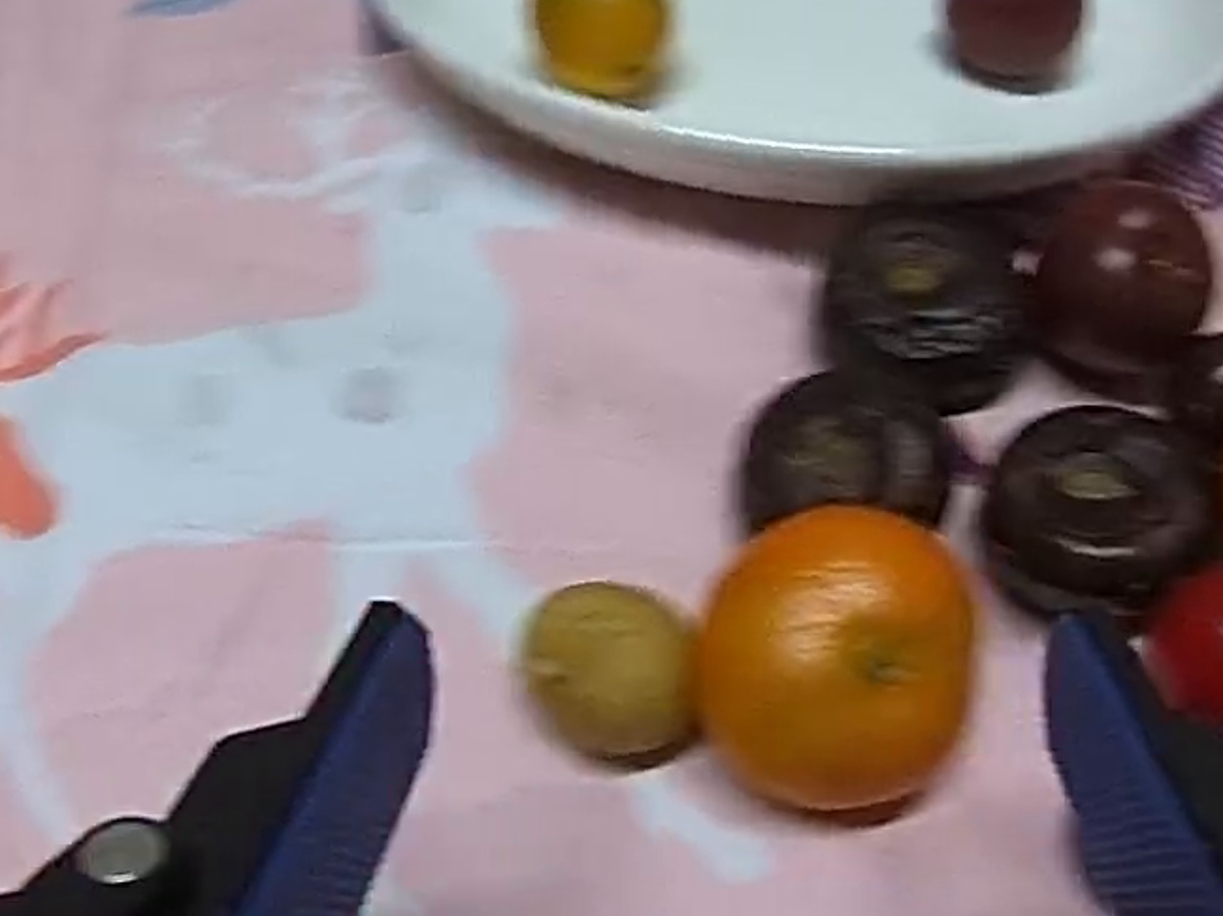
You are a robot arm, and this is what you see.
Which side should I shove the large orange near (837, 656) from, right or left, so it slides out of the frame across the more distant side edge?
right

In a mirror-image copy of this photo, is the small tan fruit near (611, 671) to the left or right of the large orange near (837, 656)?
right

